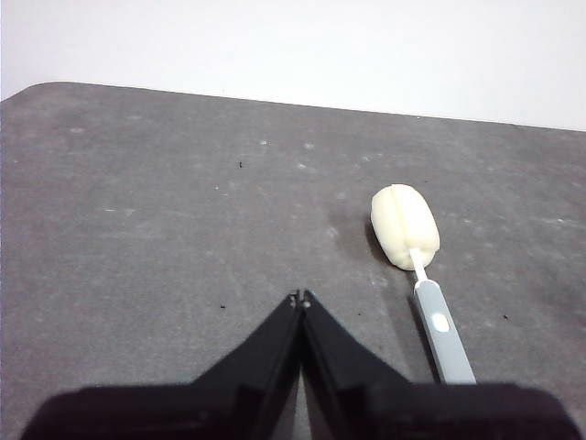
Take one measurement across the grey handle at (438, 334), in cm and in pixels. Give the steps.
True size: about 1.9 cm
Edge pixels: (428, 339), (455, 328)
Size in the image = sqrt((455 - 428)^2 + (339 - 328)^2) = 29 px
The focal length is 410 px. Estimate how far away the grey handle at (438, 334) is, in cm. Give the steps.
Distance = focal length * true size / size in the image = 410 * 1.9 / 29 = 26.9 cm
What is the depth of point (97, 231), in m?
0.351
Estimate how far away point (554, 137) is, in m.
0.758
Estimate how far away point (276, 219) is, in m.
0.403
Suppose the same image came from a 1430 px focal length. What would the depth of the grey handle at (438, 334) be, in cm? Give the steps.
Distance = focal length * true size / size in the image = 1430 * 1.9 / 29 = 93.7 cm
